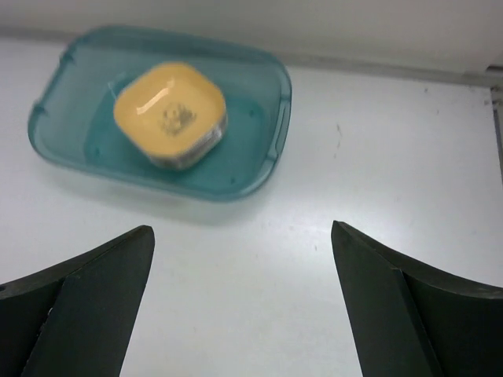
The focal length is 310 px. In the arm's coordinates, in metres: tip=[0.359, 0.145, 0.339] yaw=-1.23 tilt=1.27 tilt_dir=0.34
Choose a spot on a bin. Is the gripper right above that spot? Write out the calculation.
Bin: pixel (280, 93)
Spot straight below the gripper: (255, 289)
Offset right in the picture: about 0.044 m
Offset up in the picture: about 0.264 m
Picture right, in the arm's axes = (cos(yaw), sin(yaw)) = (cos(-1.23), sin(-1.23)) = (0.334, -0.942)
Picture up, in the arm's axes = (-sin(yaw), cos(yaw)) = (0.942, 0.334)
Move = offset right * picture right + offset up * picture up = 0.044 * (0.334, -0.942) + 0.264 * (0.942, 0.334) = (0.263, 0.047) m
Goal = tip + move = (0.359, 0.145) + (0.263, 0.047) = (0.622, 0.192) m
Distance to move = sqrt(0.263^2 + 0.047^2) = 0.267 m
Lined up (within 0.02 m)? 0.267 >= 0.02, so no
